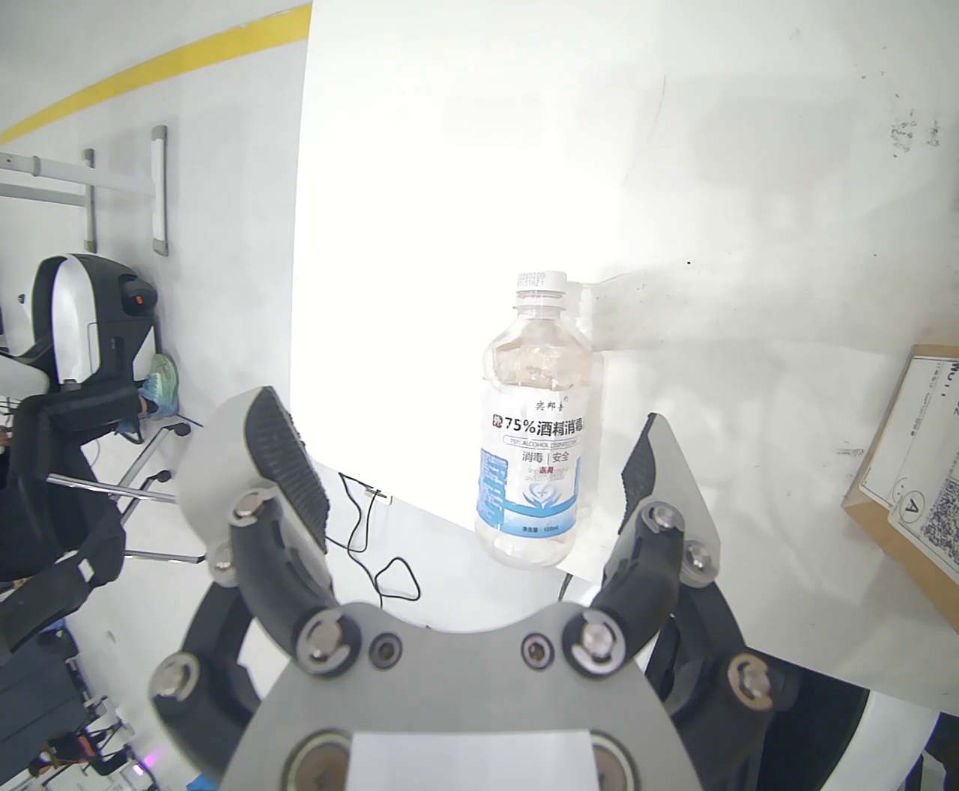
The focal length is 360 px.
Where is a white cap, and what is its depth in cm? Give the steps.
Pixel: (530, 281)
Edge pixels: (517, 280), (566, 282)
Span in pixels = sqrt((566 - 517)^2 + (282 - 280)^2) = 49 px
True span ≈ 2.7 cm
Depth = focal length * true span / span in pixels = 360 * 2.7 / 49 = 19.8 cm
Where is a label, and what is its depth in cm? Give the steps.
Pixel: (530, 437)
Edge pixels: (528, 537), (535, 388)
Span in pixels = sqrt((535 - 528)^2 + (537 - 388)^2) = 149 px
True span ≈ 8.9 cm
Depth = focal length * true span / span in pixels = 360 * 8.9 / 149 = 21.5 cm
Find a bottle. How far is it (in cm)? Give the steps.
Pixel: (534, 366)
Edge pixels: (526, 568), (541, 271)
Span in pixels = sqrt((541 - 526)^2 + (568 - 271)^2) = 297 px
True span ≈ 17.4 cm
Depth = focal length * true span / span in pixels = 360 * 17.4 / 297 = 21.1 cm
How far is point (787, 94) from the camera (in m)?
0.167
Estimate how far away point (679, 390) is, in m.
0.218
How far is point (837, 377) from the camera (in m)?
0.183
